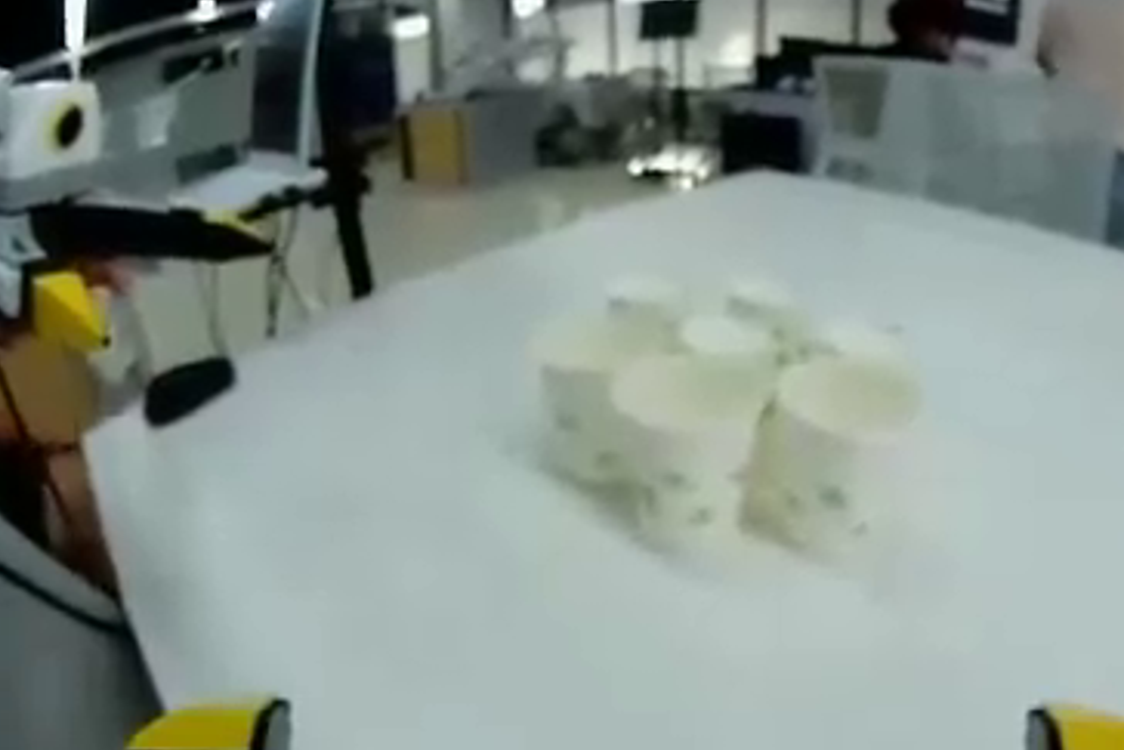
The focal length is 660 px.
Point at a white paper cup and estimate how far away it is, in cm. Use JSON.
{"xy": [690, 412], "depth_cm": 29.5}
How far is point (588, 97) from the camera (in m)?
4.953
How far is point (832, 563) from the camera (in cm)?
31.6
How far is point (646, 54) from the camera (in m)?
5.183
